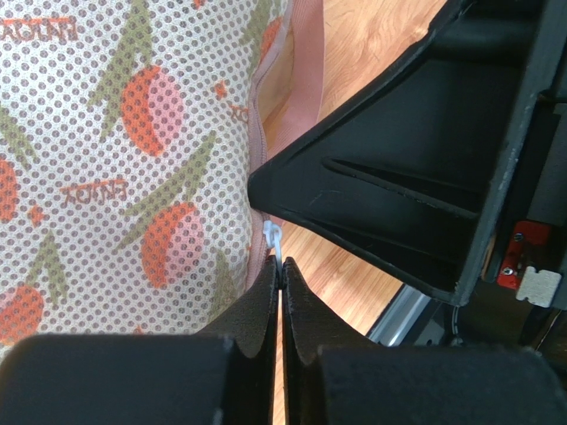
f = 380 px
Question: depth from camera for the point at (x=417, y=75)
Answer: 9.8 centimeters

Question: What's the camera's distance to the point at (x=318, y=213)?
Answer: 12.9 centimeters

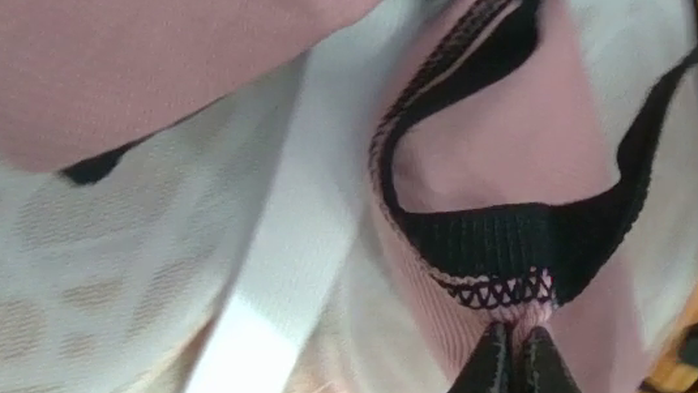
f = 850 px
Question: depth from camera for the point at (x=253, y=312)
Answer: 19.7 centimeters

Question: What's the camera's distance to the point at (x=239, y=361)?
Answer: 20.1 centimeters

